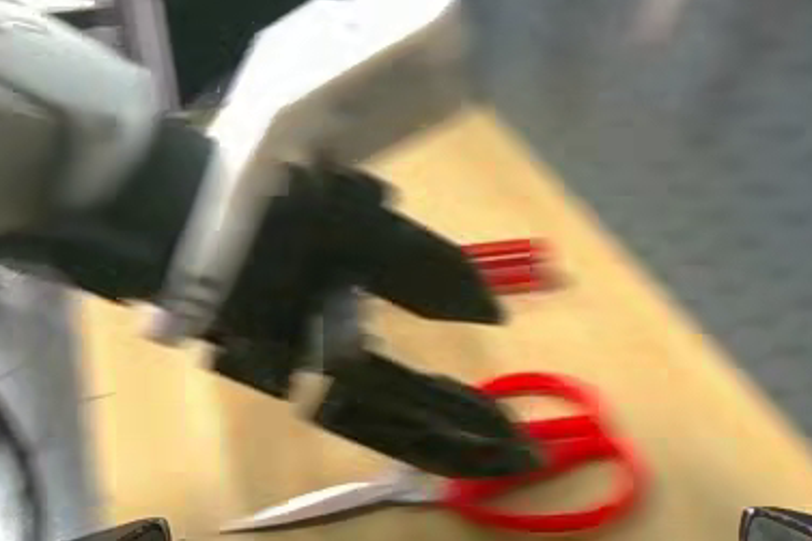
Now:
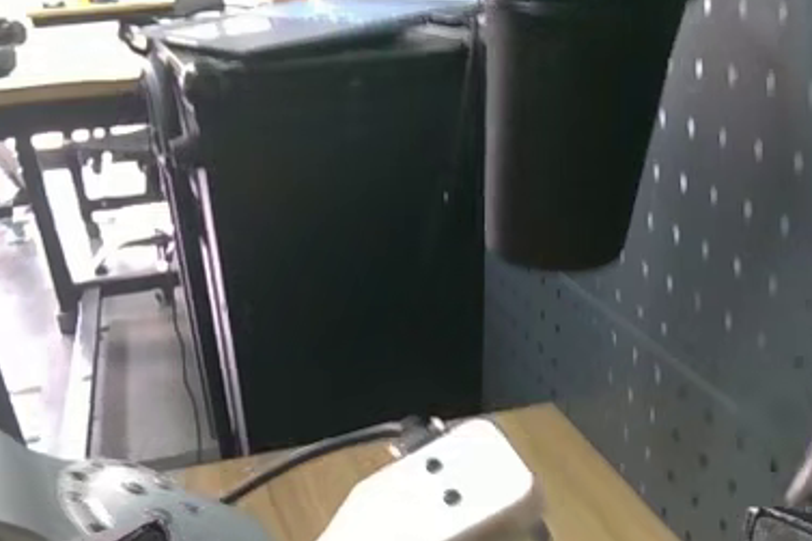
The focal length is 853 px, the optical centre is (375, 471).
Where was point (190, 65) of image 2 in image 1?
out of view
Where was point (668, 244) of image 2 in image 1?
out of view
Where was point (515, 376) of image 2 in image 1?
hidden
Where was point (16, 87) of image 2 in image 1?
out of view
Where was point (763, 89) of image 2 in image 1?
out of view
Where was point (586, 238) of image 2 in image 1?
out of view
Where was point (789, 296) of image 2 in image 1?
out of view
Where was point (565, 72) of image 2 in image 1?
out of view
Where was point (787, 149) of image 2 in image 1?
out of view
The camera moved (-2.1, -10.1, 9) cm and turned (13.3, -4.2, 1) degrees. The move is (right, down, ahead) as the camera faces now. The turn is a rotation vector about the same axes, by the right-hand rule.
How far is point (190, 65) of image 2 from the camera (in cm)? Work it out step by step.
Same point in image 1: out of view, so can't triangulate
Depth by eye ≈ 66.3 cm
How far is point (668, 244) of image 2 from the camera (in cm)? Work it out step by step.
Same point in image 1: out of view, so can't triangulate
Depth by eye ≈ 40.1 cm
